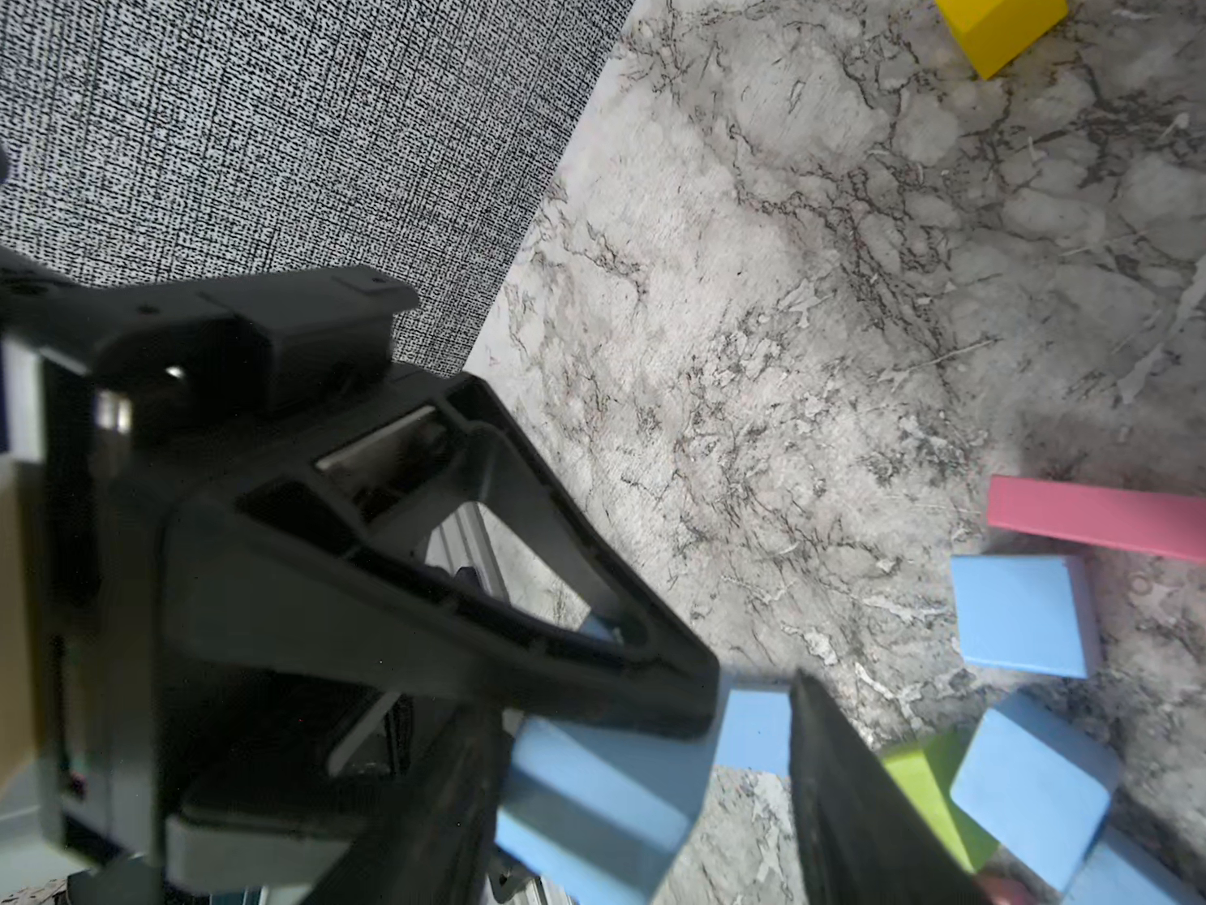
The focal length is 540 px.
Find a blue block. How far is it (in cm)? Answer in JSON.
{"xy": [1038, 777], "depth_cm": 14.9}
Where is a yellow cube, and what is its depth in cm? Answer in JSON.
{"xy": [1001, 0], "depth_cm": 19.5}
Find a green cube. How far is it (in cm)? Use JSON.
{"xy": [924, 764], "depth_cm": 17.0}
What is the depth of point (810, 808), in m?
0.084
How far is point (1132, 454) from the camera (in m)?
0.169
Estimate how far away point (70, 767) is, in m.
0.093
